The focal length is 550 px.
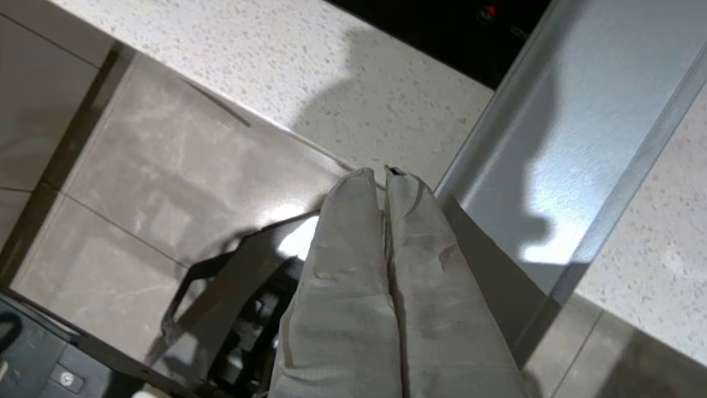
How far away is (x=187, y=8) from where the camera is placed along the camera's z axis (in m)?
0.412

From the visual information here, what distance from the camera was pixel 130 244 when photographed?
47.86 inches

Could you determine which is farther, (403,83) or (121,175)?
(121,175)

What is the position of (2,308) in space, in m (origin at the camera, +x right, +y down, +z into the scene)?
(-0.281, 0.088, 0.421)

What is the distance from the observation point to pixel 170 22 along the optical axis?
0.413 meters

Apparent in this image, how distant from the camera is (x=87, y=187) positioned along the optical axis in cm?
122.4

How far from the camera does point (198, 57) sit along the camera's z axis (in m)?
0.410

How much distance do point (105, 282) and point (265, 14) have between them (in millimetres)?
1016

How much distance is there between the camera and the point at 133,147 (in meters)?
1.208

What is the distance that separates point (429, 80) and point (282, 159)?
806 mm

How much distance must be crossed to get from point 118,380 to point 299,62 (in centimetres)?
28.4

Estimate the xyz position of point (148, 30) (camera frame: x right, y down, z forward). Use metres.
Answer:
(-0.156, -0.128, 0.414)

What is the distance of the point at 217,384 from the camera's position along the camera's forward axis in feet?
3.287

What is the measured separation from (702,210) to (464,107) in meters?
0.170

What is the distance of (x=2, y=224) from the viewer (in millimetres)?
1163

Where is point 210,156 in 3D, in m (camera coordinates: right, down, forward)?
(-0.311, -0.093, 1.186)

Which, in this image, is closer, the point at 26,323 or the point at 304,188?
the point at 26,323

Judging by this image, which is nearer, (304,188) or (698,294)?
(698,294)

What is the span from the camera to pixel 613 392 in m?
1.093

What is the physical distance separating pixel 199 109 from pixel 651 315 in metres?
1.014

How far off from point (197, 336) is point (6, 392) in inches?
22.23
